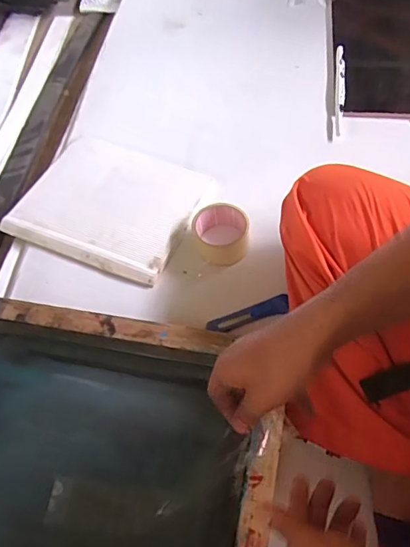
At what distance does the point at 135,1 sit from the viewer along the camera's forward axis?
3.432ft

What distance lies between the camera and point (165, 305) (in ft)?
2.32

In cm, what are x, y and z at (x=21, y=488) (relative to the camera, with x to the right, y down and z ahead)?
(-21.0, 24.6, 57.1)

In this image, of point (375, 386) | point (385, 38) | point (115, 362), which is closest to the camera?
point (375, 386)

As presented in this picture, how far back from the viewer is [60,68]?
1.09 meters

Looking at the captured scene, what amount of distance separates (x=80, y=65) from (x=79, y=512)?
960 mm

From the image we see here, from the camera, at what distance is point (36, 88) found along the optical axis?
1078 mm

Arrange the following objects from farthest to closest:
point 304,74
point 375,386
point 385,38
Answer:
point 385,38
point 304,74
point 375,386

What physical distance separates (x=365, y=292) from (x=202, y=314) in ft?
1.23

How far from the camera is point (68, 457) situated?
1.929 feet

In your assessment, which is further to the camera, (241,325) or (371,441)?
(241,325)

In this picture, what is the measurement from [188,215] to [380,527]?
48.5 centimetres

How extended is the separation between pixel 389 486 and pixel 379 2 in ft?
4.01

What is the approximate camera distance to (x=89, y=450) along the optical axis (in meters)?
0.59

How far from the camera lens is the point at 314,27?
0.97 meters

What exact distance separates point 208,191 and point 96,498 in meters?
0.47

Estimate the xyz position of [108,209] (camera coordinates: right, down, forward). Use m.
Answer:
(-0.155, -0.104, 0.767)

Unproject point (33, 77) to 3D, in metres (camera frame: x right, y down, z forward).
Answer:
(-0.403, -0.463, 1.105)

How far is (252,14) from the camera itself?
100.0cm

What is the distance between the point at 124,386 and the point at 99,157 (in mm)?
404

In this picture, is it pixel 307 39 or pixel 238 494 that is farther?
pixel 307 39

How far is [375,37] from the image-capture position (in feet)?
3.96
